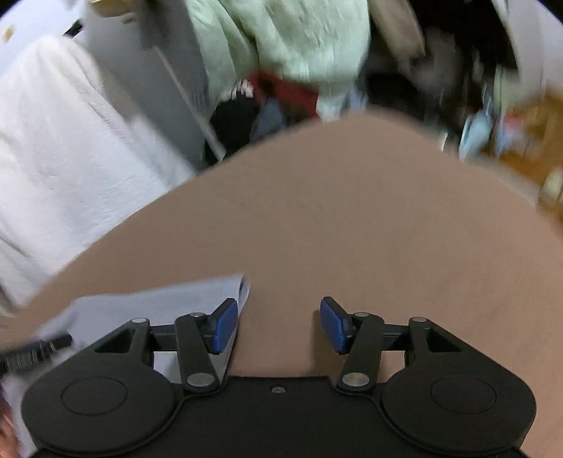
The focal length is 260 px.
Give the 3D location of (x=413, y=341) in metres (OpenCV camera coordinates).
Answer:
(0.045, 0.032, 0.073)

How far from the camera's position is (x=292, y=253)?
0.214 m

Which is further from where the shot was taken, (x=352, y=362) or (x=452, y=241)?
(x=452, y=241)

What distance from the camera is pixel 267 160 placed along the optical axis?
337mm

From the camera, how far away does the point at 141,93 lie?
1.769ft

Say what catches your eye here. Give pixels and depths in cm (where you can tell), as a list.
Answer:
- bare brown tabletop [352,218]: 21.4 cm
- pale green garment [289,42]

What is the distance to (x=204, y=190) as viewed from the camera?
0.347 meters

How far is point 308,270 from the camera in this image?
19.7cm

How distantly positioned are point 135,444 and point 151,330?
57 millimetres

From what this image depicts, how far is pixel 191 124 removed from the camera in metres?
0.678

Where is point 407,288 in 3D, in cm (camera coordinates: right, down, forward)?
(8.8, 2.9, 15.7)

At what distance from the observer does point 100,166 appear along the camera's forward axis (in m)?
0.493

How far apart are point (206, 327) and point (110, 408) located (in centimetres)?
5.8

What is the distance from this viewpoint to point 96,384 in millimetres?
46

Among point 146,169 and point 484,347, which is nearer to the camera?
point 484,347

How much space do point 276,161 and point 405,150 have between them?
163 millimetres

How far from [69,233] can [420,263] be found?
735 mm

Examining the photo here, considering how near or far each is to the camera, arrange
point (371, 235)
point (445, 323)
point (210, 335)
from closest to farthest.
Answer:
point (210, 335) → point (445, 323) → point (371, 235)
